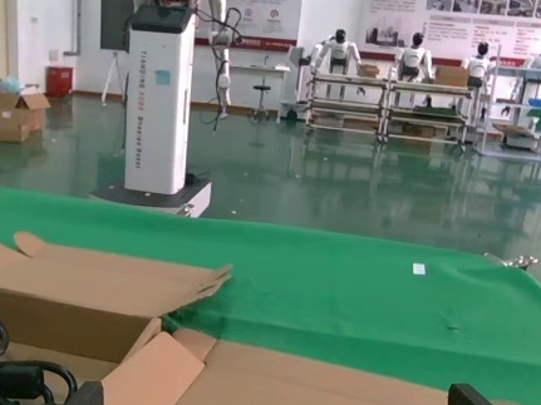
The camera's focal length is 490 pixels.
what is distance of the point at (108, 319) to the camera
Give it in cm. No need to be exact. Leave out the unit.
44

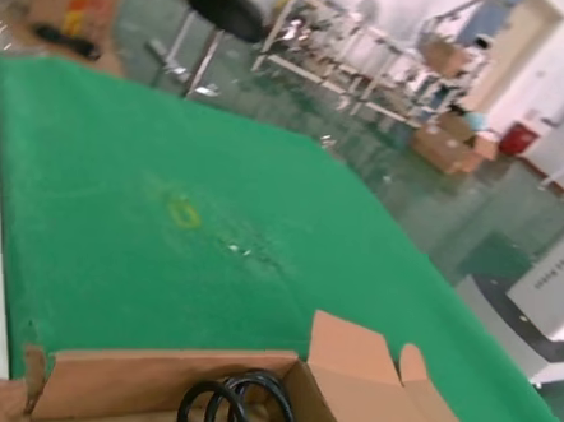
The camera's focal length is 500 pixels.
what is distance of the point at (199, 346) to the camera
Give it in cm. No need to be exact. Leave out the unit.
39

